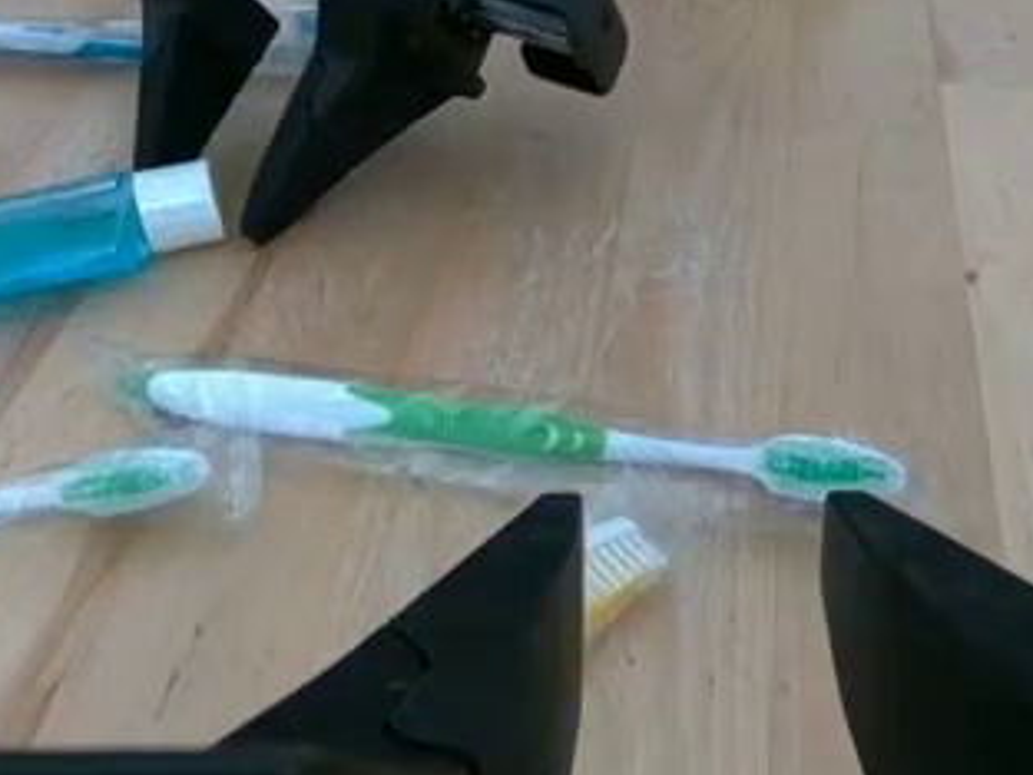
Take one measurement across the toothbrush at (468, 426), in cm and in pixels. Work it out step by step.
True size ≈ 17.6 cm
Edge pixels: (143, 389), (906, 478)
Apparent size = sqrt((906 - 143)^2 + (478 - 389)^2) = 768 px
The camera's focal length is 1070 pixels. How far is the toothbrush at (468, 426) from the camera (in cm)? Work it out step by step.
Depth = focal length * true size / apparent size = 1070 * 17.6 / 768 = 24.5 cm
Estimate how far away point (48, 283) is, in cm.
28.3
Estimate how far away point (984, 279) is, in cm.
28.0
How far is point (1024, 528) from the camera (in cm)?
22.7
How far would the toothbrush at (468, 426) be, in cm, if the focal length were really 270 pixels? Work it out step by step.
Depth = focal length * true size / apparent size = 270 * 17.6 / 768 = 6.2 cm
